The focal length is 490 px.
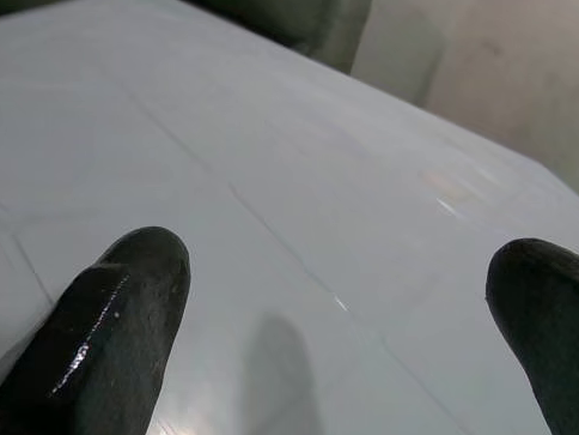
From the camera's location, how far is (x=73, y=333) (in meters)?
0.064

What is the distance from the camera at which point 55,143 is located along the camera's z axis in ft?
0.753

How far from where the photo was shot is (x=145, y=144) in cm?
26.9

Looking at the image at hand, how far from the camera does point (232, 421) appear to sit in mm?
141

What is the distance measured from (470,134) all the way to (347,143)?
0.426 m

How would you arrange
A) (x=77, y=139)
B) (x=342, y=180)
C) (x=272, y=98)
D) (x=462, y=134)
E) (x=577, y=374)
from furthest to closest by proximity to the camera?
(x=462, y=134) → (x=272, y=98) → (x=342, y=180) → (x=77, y=139) → (x=577, y=374)

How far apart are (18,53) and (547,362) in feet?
1.082

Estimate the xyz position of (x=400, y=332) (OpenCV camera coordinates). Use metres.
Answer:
(0.050, 0.052, 0.217)

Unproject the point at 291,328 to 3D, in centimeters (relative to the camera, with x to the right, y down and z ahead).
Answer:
(0.1, 4.3, 18.7)

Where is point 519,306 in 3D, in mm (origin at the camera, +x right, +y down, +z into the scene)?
(43, 17, 89)

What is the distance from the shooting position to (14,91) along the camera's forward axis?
25.6cm

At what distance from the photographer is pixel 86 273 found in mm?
75

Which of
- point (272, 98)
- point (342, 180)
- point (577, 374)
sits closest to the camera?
point (577, 374)

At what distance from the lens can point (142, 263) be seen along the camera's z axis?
8.3cm

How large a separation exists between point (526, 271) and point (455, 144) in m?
0.630

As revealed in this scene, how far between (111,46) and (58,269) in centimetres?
28.5

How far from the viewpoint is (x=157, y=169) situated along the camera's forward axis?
0.251m

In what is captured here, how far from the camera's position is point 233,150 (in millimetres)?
315

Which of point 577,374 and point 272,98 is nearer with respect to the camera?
point 577,374

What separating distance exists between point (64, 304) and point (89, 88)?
26.7cm

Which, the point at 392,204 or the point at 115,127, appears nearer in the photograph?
the point at 115,127

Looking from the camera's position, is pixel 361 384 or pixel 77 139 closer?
pixel 361 384
